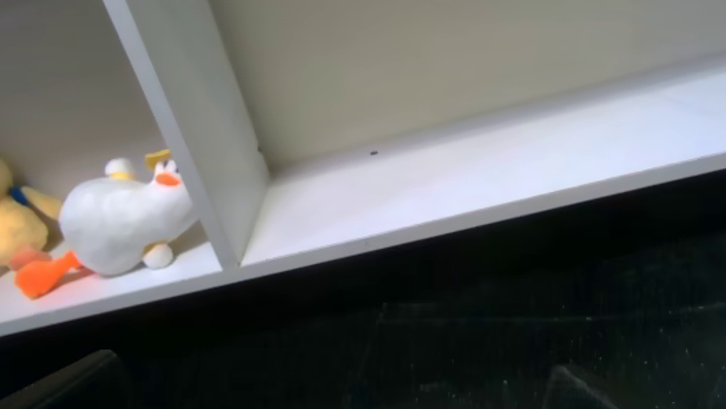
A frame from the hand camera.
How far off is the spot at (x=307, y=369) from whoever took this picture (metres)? 0.334 m
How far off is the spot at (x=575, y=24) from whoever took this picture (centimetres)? 46.8 cm
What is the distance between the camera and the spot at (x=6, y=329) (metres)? 0.326 m
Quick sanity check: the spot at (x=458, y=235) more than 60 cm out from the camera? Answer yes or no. No
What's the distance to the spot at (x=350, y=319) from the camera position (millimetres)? 373 mm
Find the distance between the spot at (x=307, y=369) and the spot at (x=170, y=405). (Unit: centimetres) 11.0 cm
